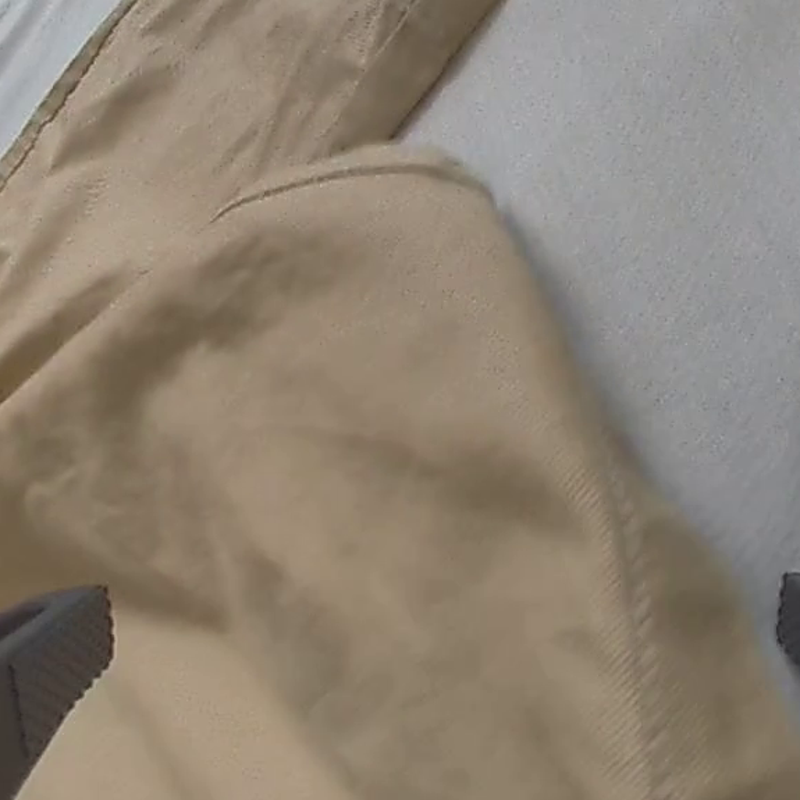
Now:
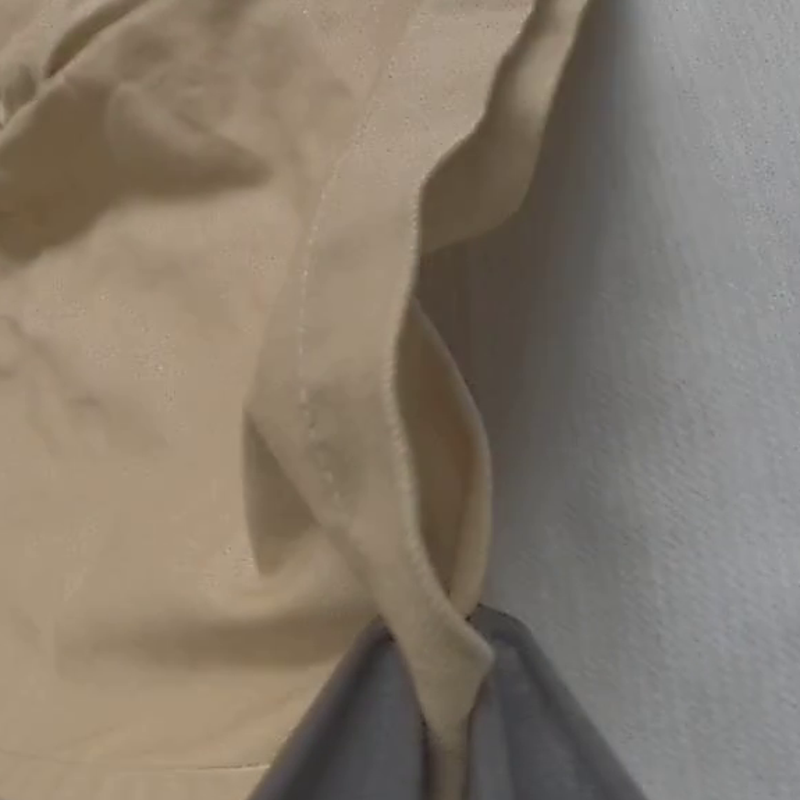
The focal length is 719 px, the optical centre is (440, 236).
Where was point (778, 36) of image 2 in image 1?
out of view
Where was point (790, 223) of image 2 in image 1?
out of view
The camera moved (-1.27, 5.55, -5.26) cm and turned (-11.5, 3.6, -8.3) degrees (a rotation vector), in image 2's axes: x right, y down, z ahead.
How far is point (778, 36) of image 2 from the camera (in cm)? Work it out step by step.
Match in image 1: out of view, so can't triangulate
Depth by eye ≈ 13.5 cm
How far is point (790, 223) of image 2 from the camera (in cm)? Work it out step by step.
Match in image 1: out of view, so can't triangulate
Depth by eye ≈ 12.3 cm
